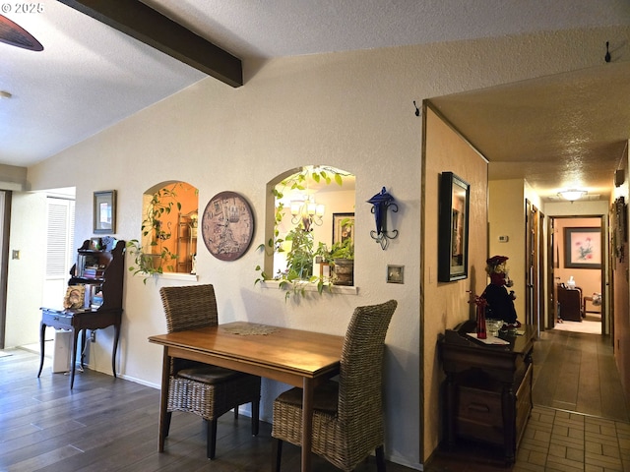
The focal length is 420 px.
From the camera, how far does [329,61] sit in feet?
10.3

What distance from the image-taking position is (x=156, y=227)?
431 centimetres

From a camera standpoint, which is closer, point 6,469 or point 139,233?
point 6,469

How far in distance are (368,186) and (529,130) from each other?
1415mm

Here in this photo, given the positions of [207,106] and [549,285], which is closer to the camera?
[207,106]

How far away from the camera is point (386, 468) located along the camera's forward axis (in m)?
2.59

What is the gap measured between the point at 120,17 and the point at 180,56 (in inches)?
19.0

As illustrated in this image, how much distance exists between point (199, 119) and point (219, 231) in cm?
108

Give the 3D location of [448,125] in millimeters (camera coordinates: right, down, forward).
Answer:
(993, -825, 3160)

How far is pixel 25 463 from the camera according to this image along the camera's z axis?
101 inches

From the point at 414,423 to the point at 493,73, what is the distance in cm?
218

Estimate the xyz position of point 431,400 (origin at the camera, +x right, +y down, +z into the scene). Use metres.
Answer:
(0.77, 1.08, 2.79)

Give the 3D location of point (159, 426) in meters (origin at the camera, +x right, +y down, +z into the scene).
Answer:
(-1.02, 1.26, 2.80)

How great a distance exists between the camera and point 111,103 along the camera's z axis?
410cm

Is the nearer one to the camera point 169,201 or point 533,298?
point 169,201

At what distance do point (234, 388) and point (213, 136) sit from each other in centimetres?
216

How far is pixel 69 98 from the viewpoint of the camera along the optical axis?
3.93 meters

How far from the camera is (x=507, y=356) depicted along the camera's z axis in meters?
2.60

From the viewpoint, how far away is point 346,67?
3047mm

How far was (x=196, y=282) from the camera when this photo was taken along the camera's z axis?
150 inches

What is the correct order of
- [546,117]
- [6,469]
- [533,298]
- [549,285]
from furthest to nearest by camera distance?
[549,285], [533,298], [546,117], [6,469]

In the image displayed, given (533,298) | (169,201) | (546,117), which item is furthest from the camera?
(533,298)

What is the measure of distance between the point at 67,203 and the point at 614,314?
7616 mm
